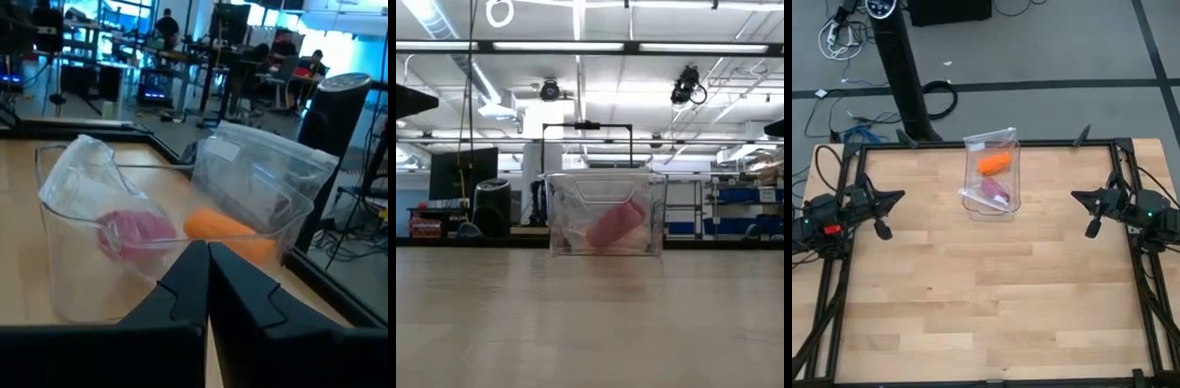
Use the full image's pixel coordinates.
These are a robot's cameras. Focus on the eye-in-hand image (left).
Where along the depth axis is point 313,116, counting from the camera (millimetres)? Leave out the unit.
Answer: 973
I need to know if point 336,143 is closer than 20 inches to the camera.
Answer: No
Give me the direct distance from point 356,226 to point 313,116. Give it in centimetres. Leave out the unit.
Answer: 185
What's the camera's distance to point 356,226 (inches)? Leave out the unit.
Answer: 101
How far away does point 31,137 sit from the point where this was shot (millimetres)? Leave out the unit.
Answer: 679
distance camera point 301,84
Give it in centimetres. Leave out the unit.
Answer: 483
